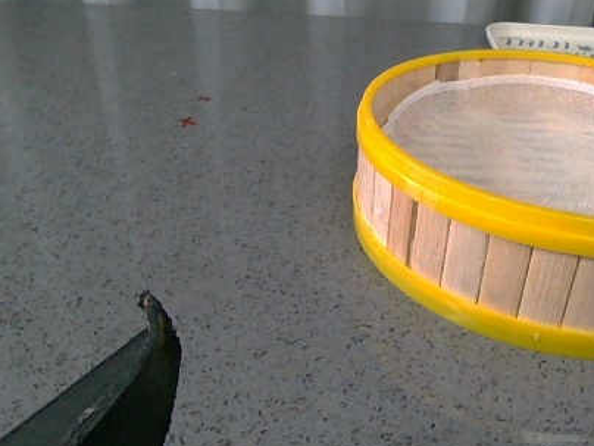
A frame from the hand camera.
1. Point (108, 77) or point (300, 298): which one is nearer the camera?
Point (300, 298)
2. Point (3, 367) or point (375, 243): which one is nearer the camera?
Point (3, 367)
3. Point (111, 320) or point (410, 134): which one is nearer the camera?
Point (111, 320)
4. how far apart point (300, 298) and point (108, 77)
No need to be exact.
0.35 metres
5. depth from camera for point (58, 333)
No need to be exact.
0.26 metres
